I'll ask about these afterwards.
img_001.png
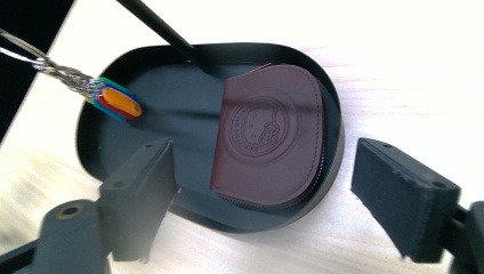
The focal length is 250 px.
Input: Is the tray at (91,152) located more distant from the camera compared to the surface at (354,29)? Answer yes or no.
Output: Yes
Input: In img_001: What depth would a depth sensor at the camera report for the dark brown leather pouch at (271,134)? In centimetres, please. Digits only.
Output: 17.9
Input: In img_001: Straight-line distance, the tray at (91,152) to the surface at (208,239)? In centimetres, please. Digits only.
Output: 18.3
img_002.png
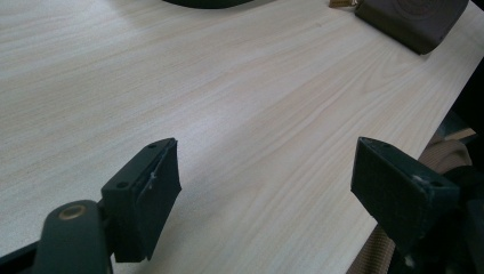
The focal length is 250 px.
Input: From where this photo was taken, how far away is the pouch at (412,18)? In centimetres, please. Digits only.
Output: 26.3
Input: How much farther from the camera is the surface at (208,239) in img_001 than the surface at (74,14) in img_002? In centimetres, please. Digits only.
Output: 4.7
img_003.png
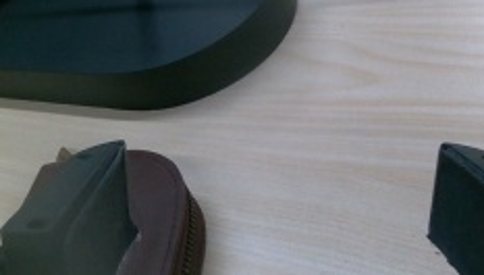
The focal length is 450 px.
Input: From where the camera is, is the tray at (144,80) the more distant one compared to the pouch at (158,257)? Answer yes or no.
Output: Yes
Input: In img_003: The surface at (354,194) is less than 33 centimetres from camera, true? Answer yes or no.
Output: Yes
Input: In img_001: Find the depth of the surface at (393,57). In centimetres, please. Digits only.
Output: 18.4
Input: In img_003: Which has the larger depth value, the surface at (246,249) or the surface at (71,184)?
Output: surface at (246,249)
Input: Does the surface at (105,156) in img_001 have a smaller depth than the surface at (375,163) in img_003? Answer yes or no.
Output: No
